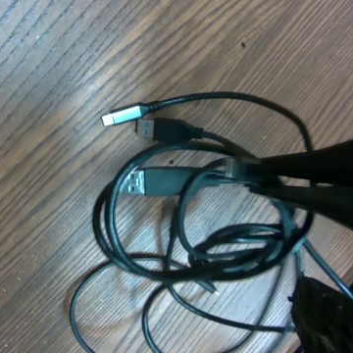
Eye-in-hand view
From the wrist camera's point of view, how high or low is the silver-tipped plug seen at [118, 118] relative to the gripper's aim, in millimetres?
Answer: up by 8 mm
What's the horizontal offset of the silver-tipped plug seen at [118, 118] from the tool tip in this view, in millimetres?
Answer: left by 17 mm
Teleop check — nudging the hand 400 mm forward, would it still be short of the black plug seen at [160, 128]? (yes/no)
Answer: no
Looking at the image, how far left or right of the fingertips is the black plug seen at [160, 128], in millimetres?
Answer: right by 13 mm
